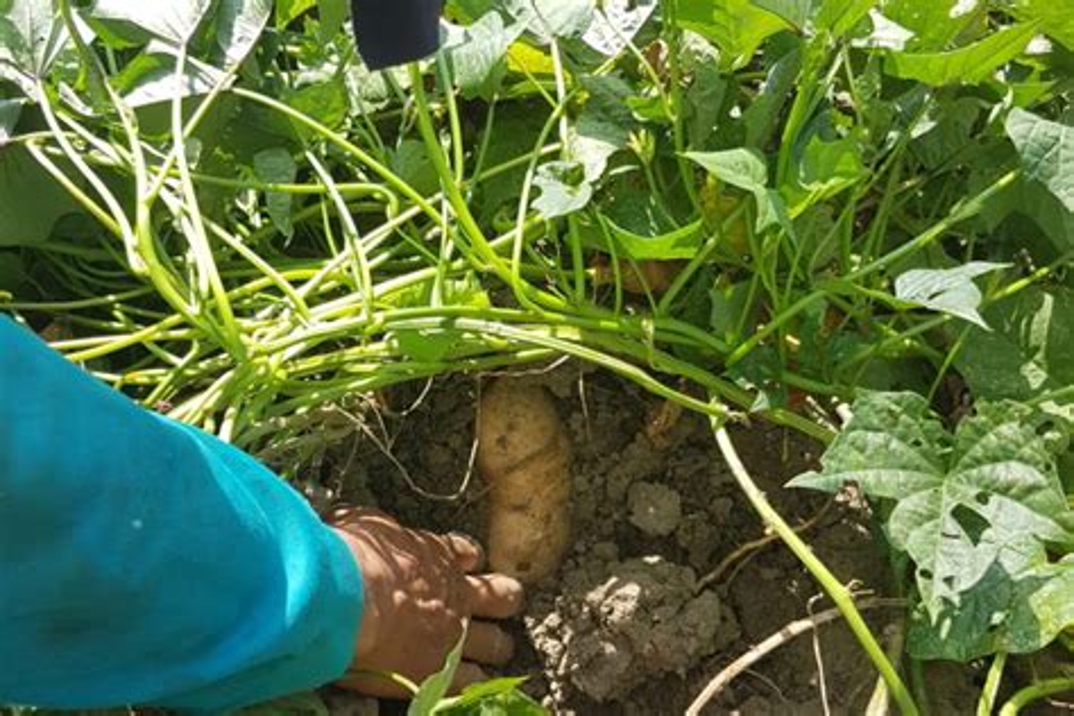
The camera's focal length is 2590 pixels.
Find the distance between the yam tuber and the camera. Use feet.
6.2

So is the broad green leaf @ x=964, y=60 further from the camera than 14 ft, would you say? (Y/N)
N

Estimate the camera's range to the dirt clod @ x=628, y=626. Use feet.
5.9

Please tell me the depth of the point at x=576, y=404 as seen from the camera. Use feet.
6.3

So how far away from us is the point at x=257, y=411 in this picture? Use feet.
6.0

